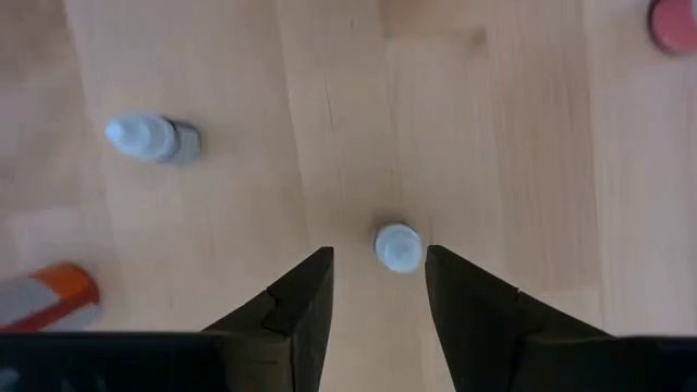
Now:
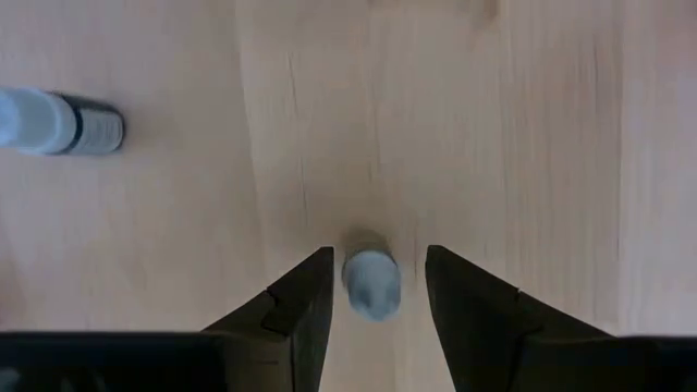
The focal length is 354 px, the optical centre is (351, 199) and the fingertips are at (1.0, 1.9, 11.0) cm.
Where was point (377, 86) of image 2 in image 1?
[394, 102]
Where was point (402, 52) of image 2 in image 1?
[412, 75]
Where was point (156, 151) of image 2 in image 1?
[225, 157]
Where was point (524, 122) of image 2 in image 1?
[512, 126]
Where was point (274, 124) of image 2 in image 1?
[316, 135]
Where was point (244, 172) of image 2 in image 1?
[293, 173]
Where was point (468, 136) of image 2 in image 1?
[468, 139]
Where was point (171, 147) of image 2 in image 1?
[236, 154]
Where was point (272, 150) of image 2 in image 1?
[314, 155]
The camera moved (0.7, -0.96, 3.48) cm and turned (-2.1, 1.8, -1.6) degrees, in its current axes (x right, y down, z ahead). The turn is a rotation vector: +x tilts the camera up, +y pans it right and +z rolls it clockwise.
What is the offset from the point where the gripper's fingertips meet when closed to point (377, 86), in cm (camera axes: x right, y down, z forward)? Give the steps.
In image 1: (394, 102)
Lens distortion: small
Without the rotation = (394, 102) rotated by (2.1, -1.8, 1.6) degrees = (386, 89)
Parallax in x = 386 − 377 = 9 px, too small to triangulate
Estimated depth ≈ 12.8 cm
Right of the camera = (x − centre x) × depth / focal length = (377 − 351) × 12.8 / 354 = 0.9 cm
Down from the camera = (y − centre y) × depth / focal length = (86 − 199) × 12.8 / 354 = -4.1 cm
From the fingertips = (right, down, depth) − fingertips = (0.9, -4.1, 12.8) − (1.0, 1.9, 11.0) = (-0.1, -6.0, 1.8) cm
Is that point where the fingertips would close? no
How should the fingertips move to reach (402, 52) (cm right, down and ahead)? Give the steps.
In image 1: (412, 75)
Lens distortion: small
Without the rotation = (412, 75) rotated by (2.1, -1.8, 1.6) degrees = (405, 63)
Parallax in y = 63 − 52 = 11 px
Pixels from centre = 63 − 199 = -136 px
Depth = (focal length × move down − pixels from centre × move ahead) / parallax = (354 × (-0.96) − (-136) × 3.48) / 11 = (-339.84 − (-473.28)) / 11 = 133.44 / 11 = 12.1 cm
Right of the camera = (x − centre x) × depth / focal length = (402 − 351) × 12.1 / 354 = 1.7 cm
Down from the camera = (y − centre y) × depth / focal length = (52 − 199) × 12.1 / 354 = -5.0 cm
From the fingertips = (right, down, depth) − fingertips = (1.7, -5.0, 12.1) − (1.0, 1.9, 11.0) = (0.7, -6.9, 1.1) cm
Is that point where the fingertips would close? no
